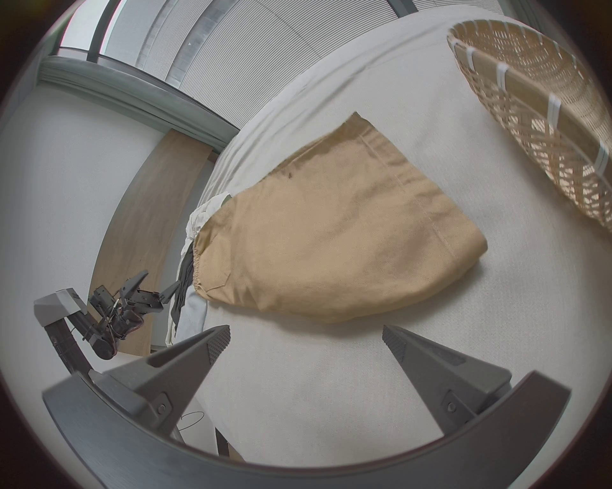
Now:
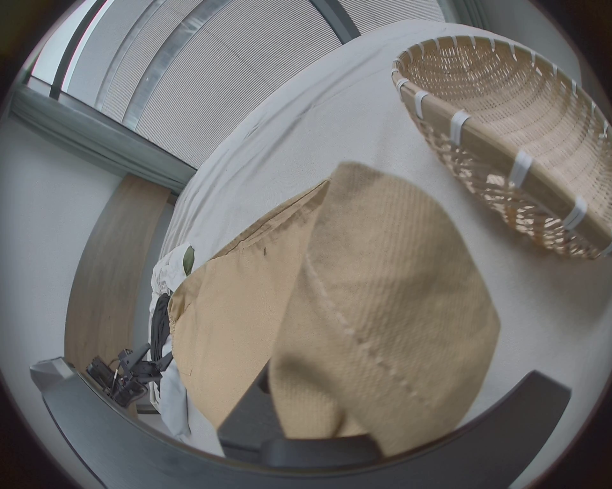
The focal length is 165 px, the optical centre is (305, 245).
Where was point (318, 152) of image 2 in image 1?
[371, 106]
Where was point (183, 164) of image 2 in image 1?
[227, 123]
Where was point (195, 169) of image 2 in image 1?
[238, 129]
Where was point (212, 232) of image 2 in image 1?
[253, 181]
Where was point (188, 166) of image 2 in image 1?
[232, 126]
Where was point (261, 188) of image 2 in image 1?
[308, 139]
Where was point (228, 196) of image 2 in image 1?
[272, 148]
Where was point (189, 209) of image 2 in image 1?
[230, 164]
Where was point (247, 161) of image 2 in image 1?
[294, 116]
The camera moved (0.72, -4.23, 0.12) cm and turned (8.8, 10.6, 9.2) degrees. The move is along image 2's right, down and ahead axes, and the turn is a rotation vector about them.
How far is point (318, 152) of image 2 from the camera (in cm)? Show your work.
Match in image 1: (371, 106)
Lens distortion: too large to triangulate
Depth by eye ≈ 23.2 cm
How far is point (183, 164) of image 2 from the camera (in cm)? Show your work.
Match in image 1: (227, 123)
Lens distortion: too large to triangulate
Depth by eye ≈ 94.3 cm
